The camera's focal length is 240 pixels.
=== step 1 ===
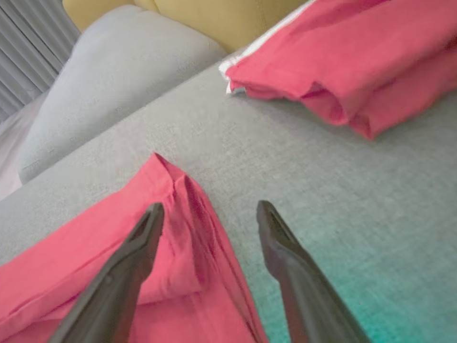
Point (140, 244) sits 78 millimeters from the camera.
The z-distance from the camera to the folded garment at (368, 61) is 117 millimeters.
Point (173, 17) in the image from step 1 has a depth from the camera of 974 millimeters.
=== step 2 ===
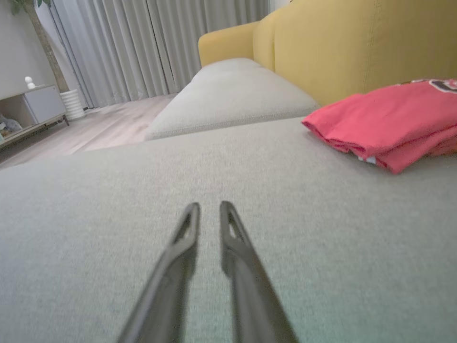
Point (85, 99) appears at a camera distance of 3713 millimeters.
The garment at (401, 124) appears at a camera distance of 262 millimeters.
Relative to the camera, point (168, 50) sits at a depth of 3455 millimeters.
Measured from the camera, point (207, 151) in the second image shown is 355 millimeters away.
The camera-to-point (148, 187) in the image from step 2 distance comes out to 286 millimeters.
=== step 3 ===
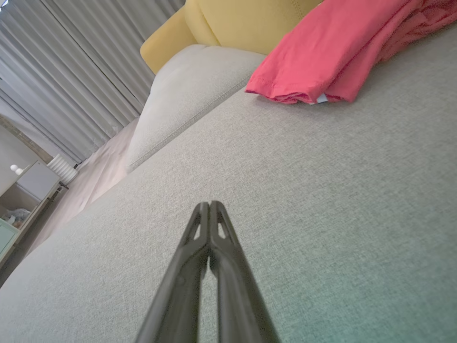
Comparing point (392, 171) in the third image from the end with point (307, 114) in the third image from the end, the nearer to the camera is point (392, 171) in the third image from the end.
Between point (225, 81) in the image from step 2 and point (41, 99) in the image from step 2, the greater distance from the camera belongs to point (41, 99) in the image from step 2.
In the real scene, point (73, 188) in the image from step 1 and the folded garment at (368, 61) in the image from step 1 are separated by 242 millimeters, point to point.
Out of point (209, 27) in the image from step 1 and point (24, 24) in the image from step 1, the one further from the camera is point (24, 24) in the image from step 1.
